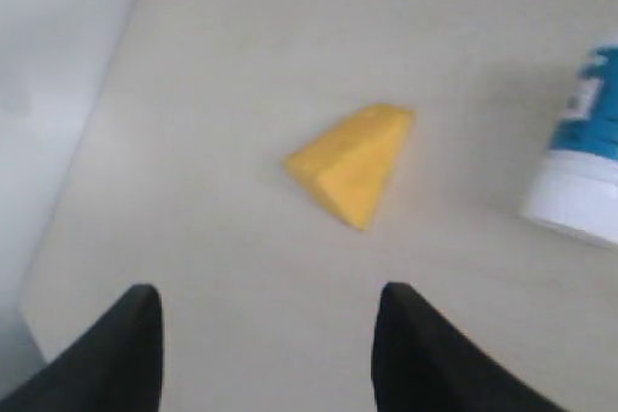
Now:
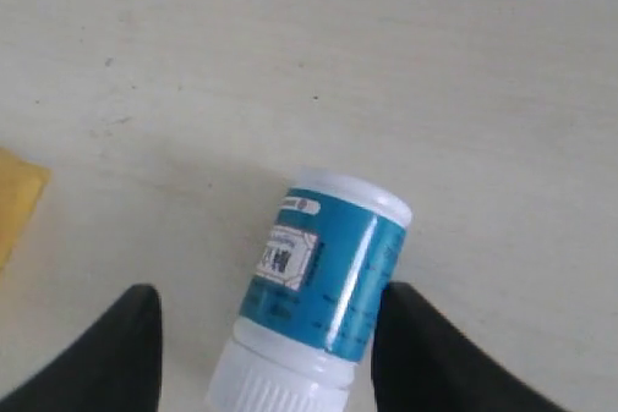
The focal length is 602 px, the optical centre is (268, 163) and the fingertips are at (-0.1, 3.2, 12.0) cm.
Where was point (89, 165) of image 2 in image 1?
[440, 99]
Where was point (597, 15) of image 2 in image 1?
out of view
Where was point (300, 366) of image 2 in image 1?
[601, 174]
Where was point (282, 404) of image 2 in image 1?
[585, 202]
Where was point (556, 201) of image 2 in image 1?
out of view
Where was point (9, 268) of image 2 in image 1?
[393, 179]
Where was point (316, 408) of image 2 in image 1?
[616, 207]
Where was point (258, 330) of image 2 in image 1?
[563, 155]
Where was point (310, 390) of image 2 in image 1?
[610, 192]
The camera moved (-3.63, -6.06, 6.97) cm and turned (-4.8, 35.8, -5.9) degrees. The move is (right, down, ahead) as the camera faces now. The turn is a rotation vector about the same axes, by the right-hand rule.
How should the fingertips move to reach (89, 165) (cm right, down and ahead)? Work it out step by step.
In image 1: (440, 99)
Lens distortion: small
With the camera's turn undone = (440, 99) rotated by (4.8, -35.8, 5.9) degrees = (60, 42)
Shift in y = 42 - 165 = -123 px
Pixels from centre = 42 - 163 = -121 px
Depth = (focal length · move down - pixels from centre · move ahead) / shift = (602 · (-6.06) - (-121) · 6.97) / (-123) = (-3648.12 - (-843.37)) / (-123) = -2804.75 / (-123) = 22.8 cm
Right of the camera = (x - centre x) · depth / focal length = (89 - 268) · 22.8 / 602 = -6.8 cm
Down from the camera = (y - centre y) · depth / focal length = (165 - 163) · 22.8 / 602 = 0.1 cm
From the fingertips = (right, down, depth) - fingertips = (-6.8, 0.1, 22.8) - (-0.1, 3.2, 12.0) = (-6.7, -3.1, 10.8) cm
Between the fingers? no
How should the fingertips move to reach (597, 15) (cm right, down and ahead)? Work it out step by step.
In image 1: out of view, so can't triangulate
Depth ≈ 19.2 cm
Right of the camera = (x - centre x) · depth / focal length = (597 - 268) · 19.2 / 602 = 10.5 cm
Down from the camera = (y - centre y) · depth / focal length = (15 - 163) · 19.2 / 602 = -4.7 cm
From the fingertips = (right, down, depth) - fingertips = (10.5, -4.7, 19.2) - (-0.1, 3.2, 12.0) = (10.6, -7.9, 7.2) cm
Between the fingers? no
